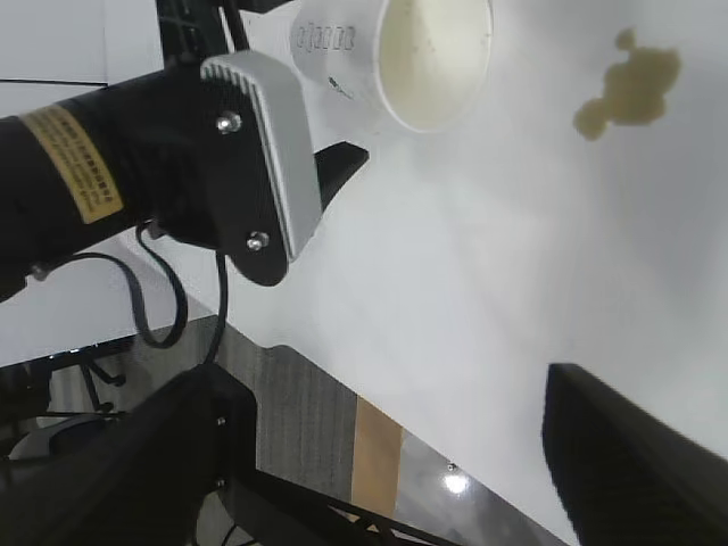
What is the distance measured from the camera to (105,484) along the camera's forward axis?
7.9 cm

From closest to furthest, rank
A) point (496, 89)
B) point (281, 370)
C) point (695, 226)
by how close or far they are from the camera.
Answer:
point (695, 226) → point (496, 89) → point (281, 370)

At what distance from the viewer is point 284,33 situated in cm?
46.9

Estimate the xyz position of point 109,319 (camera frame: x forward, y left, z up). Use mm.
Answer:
(952, 418, -96)

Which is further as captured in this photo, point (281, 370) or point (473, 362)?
point (281, 370)

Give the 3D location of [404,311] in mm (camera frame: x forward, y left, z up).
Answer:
(411, -26, -36)

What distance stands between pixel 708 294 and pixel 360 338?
0.242 m

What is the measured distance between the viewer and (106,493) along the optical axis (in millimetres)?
78

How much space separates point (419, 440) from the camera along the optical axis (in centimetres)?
41.9

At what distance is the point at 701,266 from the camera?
27.4 cm

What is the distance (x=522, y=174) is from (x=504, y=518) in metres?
0.238

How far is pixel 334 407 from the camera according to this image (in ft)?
5.573

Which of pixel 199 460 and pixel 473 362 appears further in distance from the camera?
pixel 473 362

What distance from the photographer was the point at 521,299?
34.4cm

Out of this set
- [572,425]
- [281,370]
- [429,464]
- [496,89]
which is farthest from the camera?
[281,370]

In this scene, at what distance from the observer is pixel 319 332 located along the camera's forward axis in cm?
48.3

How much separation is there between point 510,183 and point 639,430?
264mm

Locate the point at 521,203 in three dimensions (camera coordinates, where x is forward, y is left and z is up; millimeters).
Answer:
(336, -88, 33)

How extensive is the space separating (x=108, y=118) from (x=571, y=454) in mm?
169

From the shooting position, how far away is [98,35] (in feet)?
2.536

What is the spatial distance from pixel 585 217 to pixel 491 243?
0.060 m

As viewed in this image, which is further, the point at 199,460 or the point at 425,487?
the point at 425,487

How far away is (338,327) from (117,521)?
15.07 inches
